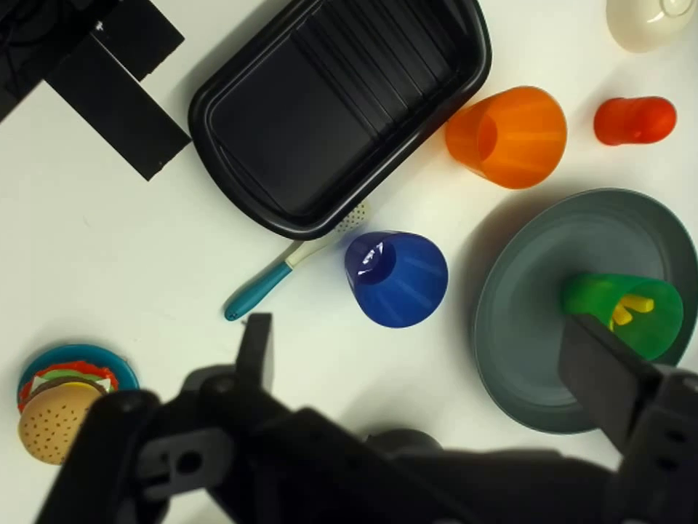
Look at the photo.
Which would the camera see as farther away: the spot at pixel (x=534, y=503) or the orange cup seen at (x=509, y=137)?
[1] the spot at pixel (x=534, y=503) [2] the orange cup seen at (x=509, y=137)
2

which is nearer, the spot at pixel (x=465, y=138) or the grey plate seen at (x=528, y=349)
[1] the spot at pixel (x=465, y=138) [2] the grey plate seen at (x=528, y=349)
1

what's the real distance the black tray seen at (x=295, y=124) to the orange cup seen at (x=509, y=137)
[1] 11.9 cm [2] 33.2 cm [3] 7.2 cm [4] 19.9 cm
4

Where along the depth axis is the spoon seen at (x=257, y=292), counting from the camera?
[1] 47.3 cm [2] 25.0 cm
1

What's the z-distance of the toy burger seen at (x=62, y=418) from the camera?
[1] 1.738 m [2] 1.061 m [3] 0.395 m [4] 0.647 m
3

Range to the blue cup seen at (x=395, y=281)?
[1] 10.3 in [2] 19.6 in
2

